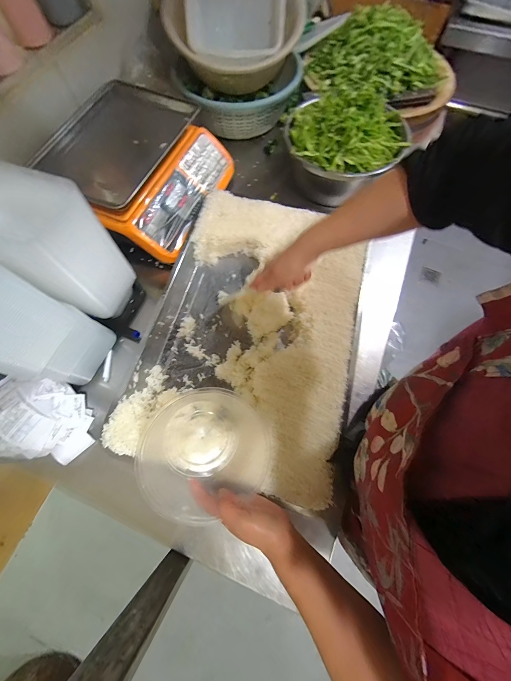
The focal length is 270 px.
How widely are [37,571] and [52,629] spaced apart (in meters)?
0.215

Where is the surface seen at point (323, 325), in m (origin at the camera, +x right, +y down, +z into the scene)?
(0.130, -0.029, 0.509)

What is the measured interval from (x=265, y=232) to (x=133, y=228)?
274mm

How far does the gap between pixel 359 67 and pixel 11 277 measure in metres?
0.936

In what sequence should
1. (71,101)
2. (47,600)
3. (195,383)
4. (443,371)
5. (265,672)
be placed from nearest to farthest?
(443,371)
(195,383)
(71,101)
(47,600)
(265,672)

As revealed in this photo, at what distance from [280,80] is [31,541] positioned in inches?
75.76

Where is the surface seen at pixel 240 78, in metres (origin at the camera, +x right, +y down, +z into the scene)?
(-0.037, -0.631, 0.642)

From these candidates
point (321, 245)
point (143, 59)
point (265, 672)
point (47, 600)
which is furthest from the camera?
point (265, 672)

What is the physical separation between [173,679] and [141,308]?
1.687 m

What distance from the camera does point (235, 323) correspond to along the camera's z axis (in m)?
0.553

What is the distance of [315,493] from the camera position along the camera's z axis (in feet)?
1.334

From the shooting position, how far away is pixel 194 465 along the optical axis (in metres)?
0.410

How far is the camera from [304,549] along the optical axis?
32.7 cm

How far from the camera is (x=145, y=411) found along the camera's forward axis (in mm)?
480

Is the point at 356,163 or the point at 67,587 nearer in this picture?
the point at 356,163

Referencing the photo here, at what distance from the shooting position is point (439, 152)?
0.904 ft

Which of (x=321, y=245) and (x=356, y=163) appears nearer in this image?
(x=321, y=245)

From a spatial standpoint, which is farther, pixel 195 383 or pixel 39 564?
pixel 39 564

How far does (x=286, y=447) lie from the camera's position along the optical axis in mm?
433

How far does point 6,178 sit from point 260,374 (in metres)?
0.487

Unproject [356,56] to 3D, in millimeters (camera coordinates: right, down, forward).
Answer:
(265, -746, 698)

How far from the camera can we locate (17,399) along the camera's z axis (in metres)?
0.428

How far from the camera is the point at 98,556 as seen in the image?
3.888 ft
